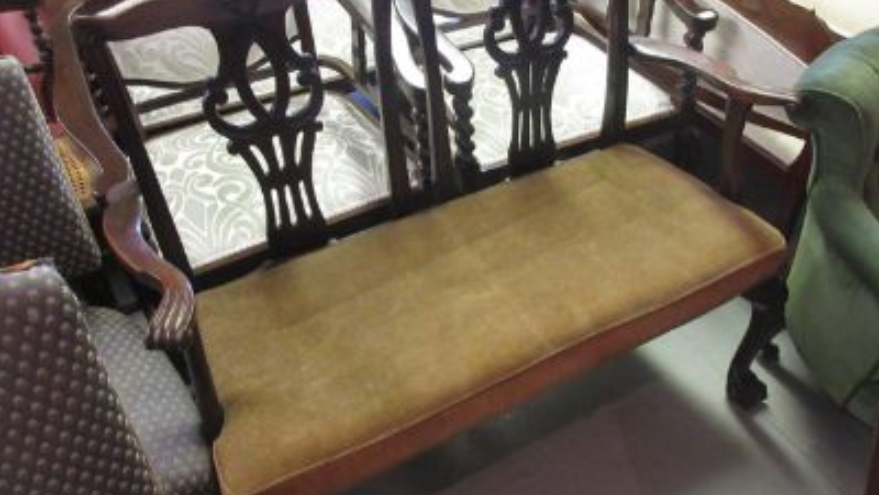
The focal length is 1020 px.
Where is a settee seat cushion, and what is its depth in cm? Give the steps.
Pixel: (458, 317)
Edges: (225, 419), (739, 207)
Apparent size = sqrt((739 - 225)**2 + (419 - 207)**2) = 556 px
Actual size ~ 98.0 cm
Distance from the camera = focal length * actual size / apparent size = 1020 * 98.0 / 556 = 179.8 cm
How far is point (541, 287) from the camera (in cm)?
183.6
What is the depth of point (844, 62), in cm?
183.2
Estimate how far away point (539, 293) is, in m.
1.824
